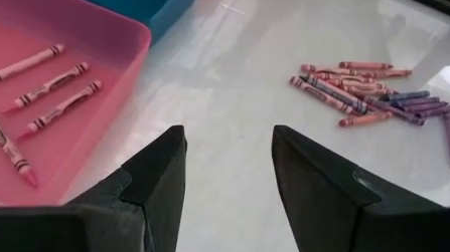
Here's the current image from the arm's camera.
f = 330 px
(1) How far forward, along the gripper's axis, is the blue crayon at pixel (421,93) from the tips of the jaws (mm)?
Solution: 311 mm ahead.
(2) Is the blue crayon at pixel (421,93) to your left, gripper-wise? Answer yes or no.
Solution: No
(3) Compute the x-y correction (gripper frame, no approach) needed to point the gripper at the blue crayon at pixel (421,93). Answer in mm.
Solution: You'd move 289 mm right and 105 mm down.
